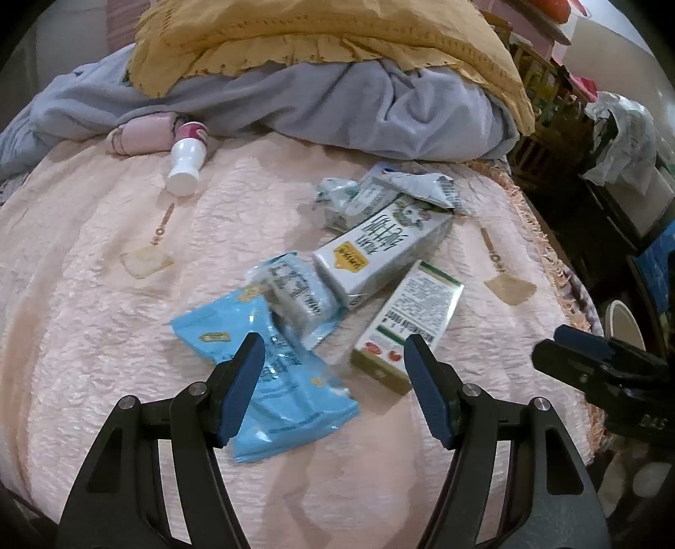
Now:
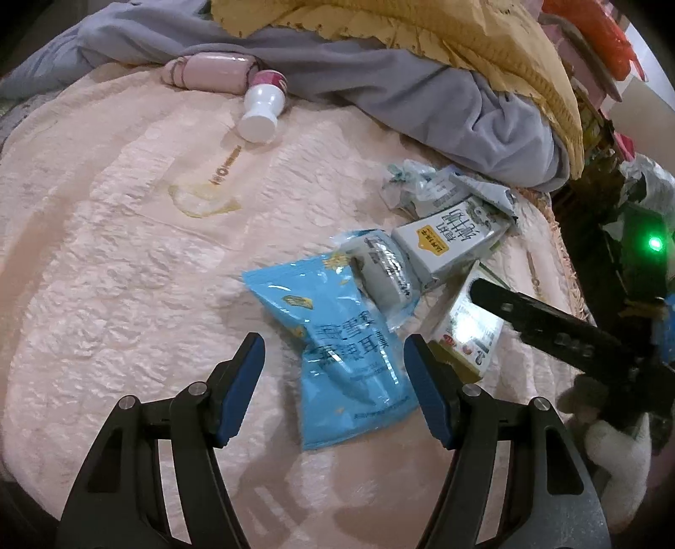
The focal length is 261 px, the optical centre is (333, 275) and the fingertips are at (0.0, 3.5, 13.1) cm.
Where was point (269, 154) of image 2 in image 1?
[196, 205]
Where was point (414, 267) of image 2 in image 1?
[332, 286]
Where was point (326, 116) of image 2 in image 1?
[244, 152]
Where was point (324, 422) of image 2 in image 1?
[245, 438]
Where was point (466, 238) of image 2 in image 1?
[391, 246]
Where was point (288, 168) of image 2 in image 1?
[211, 215]
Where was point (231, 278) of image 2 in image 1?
[169, 326]
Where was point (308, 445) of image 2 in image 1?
[238, 458]
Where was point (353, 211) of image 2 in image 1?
[275, 239]
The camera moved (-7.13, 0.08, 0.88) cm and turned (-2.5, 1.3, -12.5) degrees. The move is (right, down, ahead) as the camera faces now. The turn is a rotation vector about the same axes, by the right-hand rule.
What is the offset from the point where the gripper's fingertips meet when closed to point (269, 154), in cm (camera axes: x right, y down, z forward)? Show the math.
Match in image 1: (196, 205)
Lens distortion: too large to triangulate
Depth ≈ 23.3 cm
Right of the camera ≈ -6.3 cm
Down from the camera ≈ -12.0 cm
From the fingertips = (right, down, depth) - fingertips = (-6.3, -12.0, 23.3) - (0.0, 3.5, 13.1) = (-6.3, -15.5, 10.2) cm
If I closed now, would that point be between the fingertips? no
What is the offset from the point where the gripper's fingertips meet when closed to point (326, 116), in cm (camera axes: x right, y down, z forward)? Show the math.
Match in image 1: (244, 152)
Lens distortion: too large to triangulate
Depth ≈ 27.4 cm
Right of the camera ≈ -0.9 cm
Down from the camera ≈ -19.4 cm
From the fingertips = (right, down, depth) - fingertips = (-0.9, -19.4, 27.4) - (0.0, 3.5, 13.1) = (-0.9, -22.9, 14.3) cm
If I closed now, would that point be between the fingertips? no
